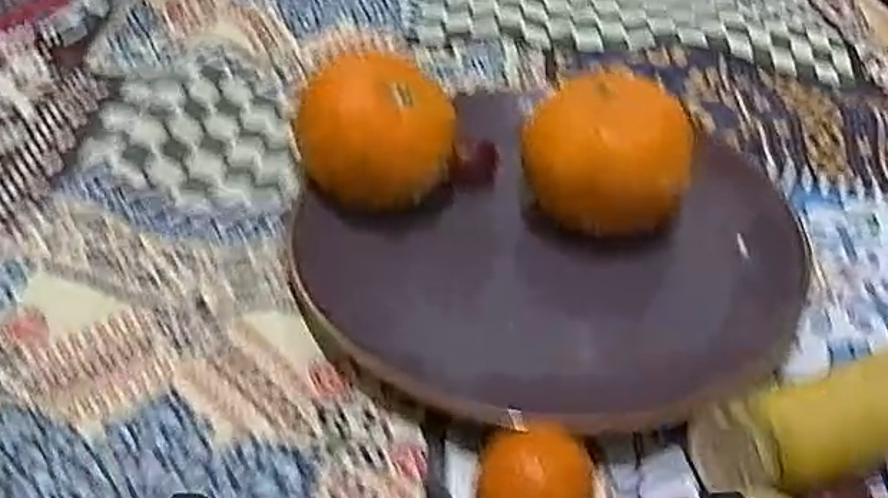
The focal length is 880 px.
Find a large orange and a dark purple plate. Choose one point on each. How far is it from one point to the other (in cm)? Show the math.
Large orange: at (534, 477), depth ≈ 23.2 cm
Dark purple plate: at (496, 315), depth ≈ 31.1 cm
Difference across the image ≈ 4.2 cm
Depth difference = 31.1 − 23.2 = 7.9 cm
Distance = √(difference across the image² + depth difference²) = √(4.2² + 7.9²) = 8.9 cm
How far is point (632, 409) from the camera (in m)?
0.265
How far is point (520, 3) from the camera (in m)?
0.496
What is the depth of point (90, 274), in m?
0.294
